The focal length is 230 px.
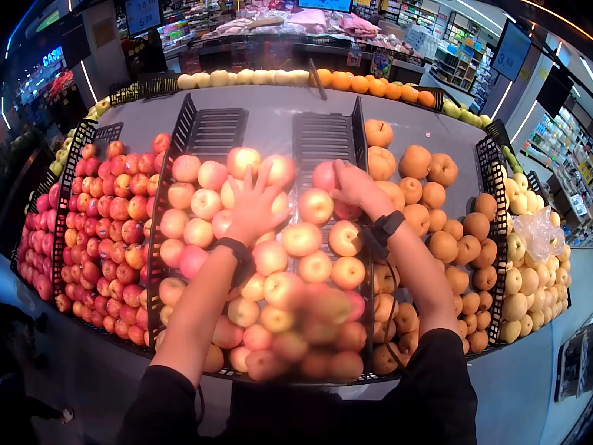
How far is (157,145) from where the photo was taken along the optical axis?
0.531 meters

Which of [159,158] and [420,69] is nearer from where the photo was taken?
[159,158]

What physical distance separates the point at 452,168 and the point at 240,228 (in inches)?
23.14

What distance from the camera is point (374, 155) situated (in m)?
0.536

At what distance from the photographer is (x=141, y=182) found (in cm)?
52.3

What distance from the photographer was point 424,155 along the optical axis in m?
0.520

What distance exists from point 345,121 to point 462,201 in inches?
18.10

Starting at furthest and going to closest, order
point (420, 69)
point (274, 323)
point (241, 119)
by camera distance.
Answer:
point (420, 69)
point (241, 119)
point (274, 323)

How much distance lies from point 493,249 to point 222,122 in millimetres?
916

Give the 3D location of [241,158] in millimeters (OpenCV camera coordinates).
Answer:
(-130, -150, 513)

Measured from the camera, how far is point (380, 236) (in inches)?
14.86

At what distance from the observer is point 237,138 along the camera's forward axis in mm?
615

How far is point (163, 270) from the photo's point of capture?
543 millimetres

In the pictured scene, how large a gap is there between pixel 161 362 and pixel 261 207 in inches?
13.80

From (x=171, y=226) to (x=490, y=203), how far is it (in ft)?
2.982

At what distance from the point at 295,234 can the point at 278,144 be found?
0.285 meters

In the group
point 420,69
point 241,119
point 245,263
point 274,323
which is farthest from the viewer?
point 420,69

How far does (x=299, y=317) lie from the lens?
517 mm

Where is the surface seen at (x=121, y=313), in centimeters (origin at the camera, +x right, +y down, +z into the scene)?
(-50.9, 25.8, 47.5)

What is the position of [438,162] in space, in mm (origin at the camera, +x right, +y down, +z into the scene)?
(407, -174, 551)

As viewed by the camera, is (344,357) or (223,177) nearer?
(344,357)

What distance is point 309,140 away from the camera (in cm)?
60.8

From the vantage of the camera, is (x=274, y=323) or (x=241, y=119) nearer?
(x=274, y=323)
